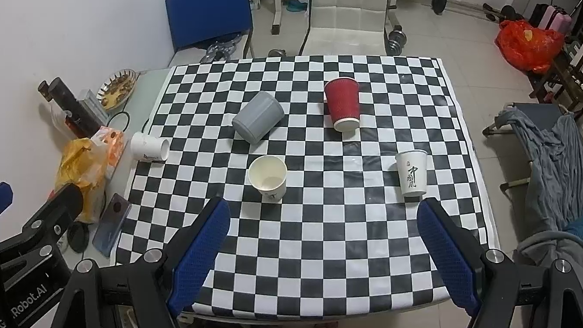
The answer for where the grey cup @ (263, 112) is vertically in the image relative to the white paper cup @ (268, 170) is up.
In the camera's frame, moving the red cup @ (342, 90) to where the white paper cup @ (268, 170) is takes 15 centimetres to the left, 17 centimetres down and 12 centimetres back.
